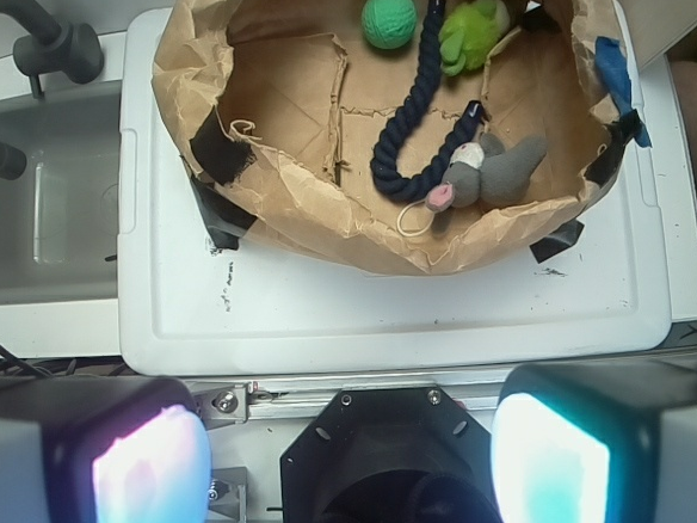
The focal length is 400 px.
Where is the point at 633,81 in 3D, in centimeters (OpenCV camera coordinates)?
(22.6, -14.2, 29.6)

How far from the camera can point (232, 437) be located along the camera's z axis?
0.28 meters

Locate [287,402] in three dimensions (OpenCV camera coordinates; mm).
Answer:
(-44, 102, 281)

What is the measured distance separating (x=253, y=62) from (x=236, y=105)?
0.04 meters

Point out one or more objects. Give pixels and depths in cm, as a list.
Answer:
- grey sink [47,198]: 37.2 cm

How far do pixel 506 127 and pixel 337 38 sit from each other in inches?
5.67

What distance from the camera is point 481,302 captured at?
11.16 inches

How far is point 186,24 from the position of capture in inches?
7.65

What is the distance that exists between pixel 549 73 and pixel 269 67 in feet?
0.70

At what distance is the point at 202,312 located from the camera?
0.29 meters

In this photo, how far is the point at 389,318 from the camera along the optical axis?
0.28 metres

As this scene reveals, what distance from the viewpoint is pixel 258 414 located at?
0.28 metres

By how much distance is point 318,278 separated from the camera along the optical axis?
0.29 m

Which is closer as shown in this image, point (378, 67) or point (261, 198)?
point (261, 198)

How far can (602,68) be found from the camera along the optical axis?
189mm

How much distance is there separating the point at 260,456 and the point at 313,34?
32.2 cm

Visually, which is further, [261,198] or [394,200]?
[394,200]
